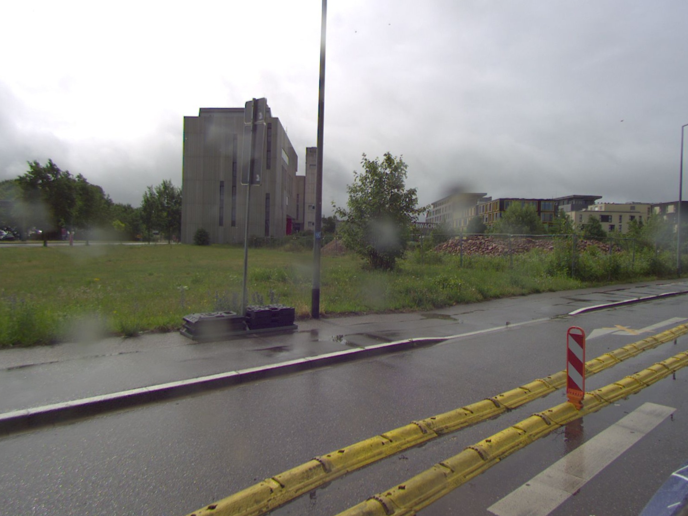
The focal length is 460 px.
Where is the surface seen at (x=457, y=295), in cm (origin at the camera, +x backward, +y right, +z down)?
(-1223, 297, 94)

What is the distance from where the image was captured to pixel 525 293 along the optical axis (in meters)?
14.4

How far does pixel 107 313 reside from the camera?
7.57 m

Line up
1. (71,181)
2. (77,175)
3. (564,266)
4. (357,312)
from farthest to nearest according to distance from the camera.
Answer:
(77,175) > (71,181) > (564,266) > (357,312)

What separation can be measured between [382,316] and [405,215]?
10.7 m

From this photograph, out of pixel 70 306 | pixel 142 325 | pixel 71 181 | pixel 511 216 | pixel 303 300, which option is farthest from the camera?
pixel 511 216

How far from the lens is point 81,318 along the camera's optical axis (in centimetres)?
679

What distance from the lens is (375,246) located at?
19.0 meters

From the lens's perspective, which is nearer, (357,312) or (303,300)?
(357,312)

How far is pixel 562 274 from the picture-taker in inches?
721

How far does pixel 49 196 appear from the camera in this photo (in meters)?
53.4

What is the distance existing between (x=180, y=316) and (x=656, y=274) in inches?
1020

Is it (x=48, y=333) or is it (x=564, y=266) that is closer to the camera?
(x=48, y=333)

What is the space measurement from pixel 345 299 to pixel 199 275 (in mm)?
9263

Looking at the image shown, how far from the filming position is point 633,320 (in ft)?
33.6

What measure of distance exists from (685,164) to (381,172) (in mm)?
18958

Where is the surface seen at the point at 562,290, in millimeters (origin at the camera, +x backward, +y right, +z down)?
(-15524, 7189, 1034)

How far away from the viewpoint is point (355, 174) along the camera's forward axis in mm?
21190

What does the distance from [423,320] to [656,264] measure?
2162 cm

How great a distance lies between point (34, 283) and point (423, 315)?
11743 mm

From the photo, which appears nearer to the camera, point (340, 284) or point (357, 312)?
point (357, 312)

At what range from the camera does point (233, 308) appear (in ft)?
24.6

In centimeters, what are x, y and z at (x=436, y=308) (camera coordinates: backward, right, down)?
(-1103, 220, 116)
